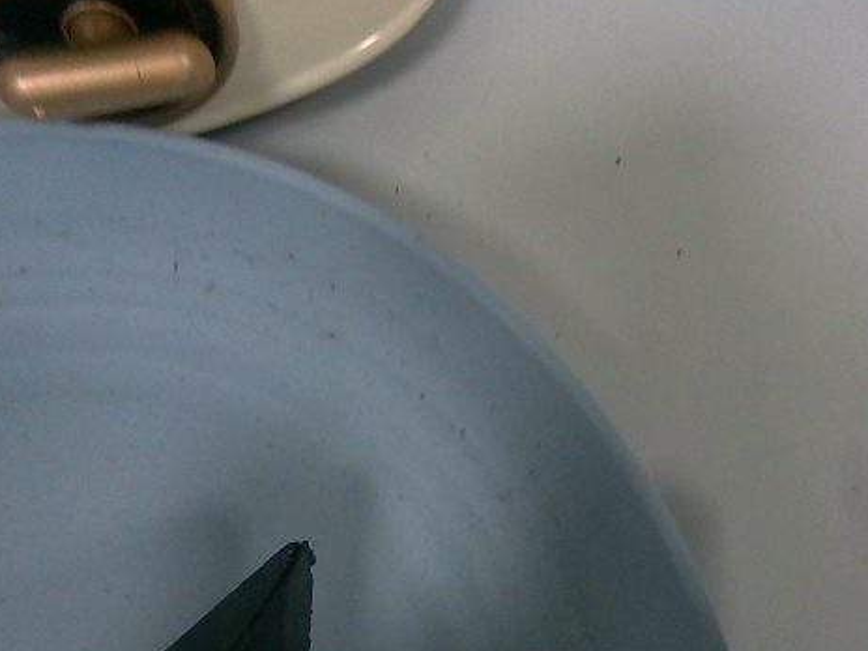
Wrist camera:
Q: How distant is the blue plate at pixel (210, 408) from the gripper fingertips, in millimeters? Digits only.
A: 69
